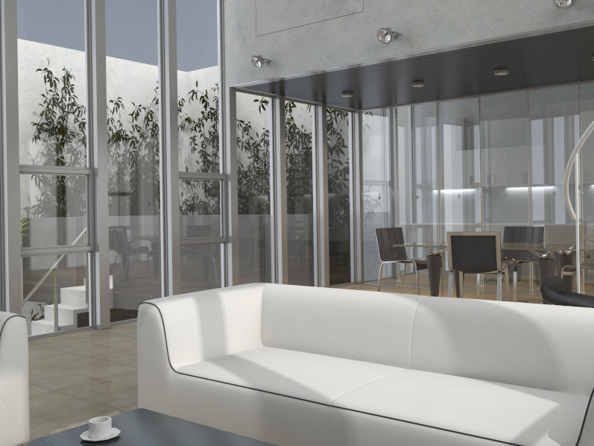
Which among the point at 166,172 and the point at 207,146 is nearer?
the point at 166,172

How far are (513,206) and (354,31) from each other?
3387 mm

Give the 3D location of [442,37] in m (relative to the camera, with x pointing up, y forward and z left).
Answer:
(1.76, 6.20, -1.38)

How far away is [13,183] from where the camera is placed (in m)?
6.07

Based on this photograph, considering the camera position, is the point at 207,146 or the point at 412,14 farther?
the point at 207,146

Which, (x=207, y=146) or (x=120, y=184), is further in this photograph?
(x=207, y=146)

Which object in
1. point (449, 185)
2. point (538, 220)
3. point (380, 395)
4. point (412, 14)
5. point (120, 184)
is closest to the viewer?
point (380, 395)

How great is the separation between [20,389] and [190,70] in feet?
17.2

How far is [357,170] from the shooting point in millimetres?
10221

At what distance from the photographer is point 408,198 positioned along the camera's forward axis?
31.6 feet

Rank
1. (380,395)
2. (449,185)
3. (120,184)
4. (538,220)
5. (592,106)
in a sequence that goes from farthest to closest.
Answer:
(449,185) → (538,220) → (592,106) → (120,184) → (380,395)

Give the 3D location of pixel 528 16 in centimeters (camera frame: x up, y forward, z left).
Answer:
(181, 566, -202)

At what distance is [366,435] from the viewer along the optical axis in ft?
8.62

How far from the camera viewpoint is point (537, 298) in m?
8.23

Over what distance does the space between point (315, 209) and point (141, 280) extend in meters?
3.12

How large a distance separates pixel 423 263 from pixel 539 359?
16.5ft

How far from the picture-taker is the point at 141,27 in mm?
7255

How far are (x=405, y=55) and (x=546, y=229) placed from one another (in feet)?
10.9

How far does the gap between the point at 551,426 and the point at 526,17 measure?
14.2ft

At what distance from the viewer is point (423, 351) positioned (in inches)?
127

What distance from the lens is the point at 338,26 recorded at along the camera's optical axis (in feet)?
22.9

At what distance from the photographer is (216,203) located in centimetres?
809

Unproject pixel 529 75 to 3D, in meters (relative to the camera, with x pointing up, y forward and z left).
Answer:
(1.72, 7.57, -2.72)
